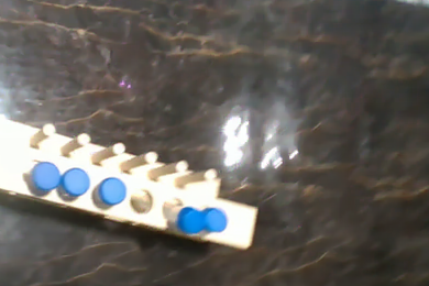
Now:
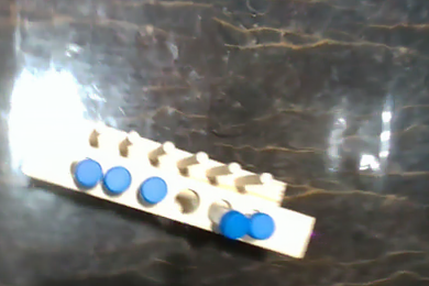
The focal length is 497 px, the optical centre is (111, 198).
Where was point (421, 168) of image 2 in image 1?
[330, 161]
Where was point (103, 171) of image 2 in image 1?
[61, 173]
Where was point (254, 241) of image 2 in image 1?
[208, 235]
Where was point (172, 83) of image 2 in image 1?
[106, 86]
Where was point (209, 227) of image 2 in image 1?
[165, 225]
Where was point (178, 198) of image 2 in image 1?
[131, 199]
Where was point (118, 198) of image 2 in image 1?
[73, 202]
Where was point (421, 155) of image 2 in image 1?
[329, 150]
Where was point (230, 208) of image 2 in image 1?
[183, 205]
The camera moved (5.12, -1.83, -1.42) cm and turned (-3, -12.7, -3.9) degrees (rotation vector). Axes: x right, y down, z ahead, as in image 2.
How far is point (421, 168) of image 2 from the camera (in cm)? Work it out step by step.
In image 1: (330, 161)
Lens distortion: small
Without the rotation = (330, 161) rotated by (3, 12.7, 3.9) degrees = (483, 149)
Shift in x = 483 - 421 = 62 px
Pixels from centre = 483 - 111 = 372 px
Depth = (focal length · move right - pixels from centre · move ahead) / shift = (497 · 5.12 - 372 · (-1.42)) / 62 = (2544.64 - (-528.24)) / 62 = 3072.88 / 62 = 49.6 cm
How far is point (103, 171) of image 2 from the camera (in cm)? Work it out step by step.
In image 1: (61, 173)
Lens distortion: small
Without the rotation = (61, 173) rotated by (3, 12.7, 3.9) degrees = (174, 147)
Shift in x = 174 - 103 = 71 px
Pixels from centre = 174 - 111 = 63 px
Depth = (focal length · move right - pixels from centre · move ahead) / shift = (497 · 5.12 - 63 · (-1.42)) / 71 = (2544.64 - (-89.46)) / 71 = 2634.1 / 71 = 37.1 cm
